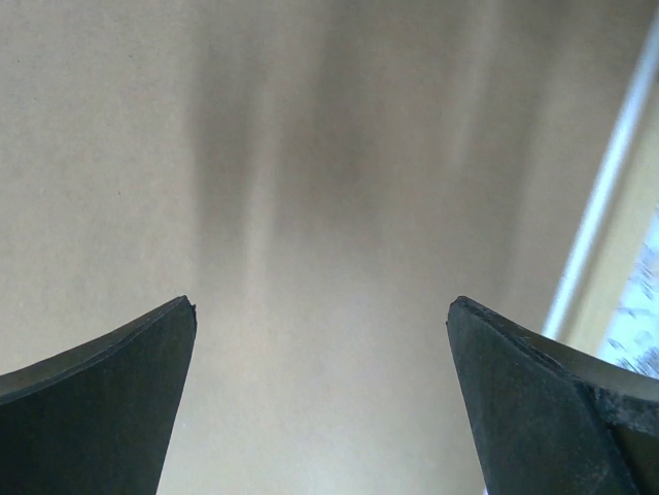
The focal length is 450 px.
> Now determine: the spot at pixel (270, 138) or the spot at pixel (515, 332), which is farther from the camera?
The spot at pixel (270, 138)
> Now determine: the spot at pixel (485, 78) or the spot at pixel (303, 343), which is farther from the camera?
The spot at pixel (303, 343)
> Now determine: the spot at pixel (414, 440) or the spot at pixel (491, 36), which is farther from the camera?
The spot at pixel (414, 440)
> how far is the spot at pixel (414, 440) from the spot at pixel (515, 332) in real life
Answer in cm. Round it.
16 centimetres
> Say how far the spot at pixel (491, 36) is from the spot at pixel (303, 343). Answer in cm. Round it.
16 centimetres
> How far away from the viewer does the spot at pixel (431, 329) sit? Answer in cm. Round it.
22 centimetres
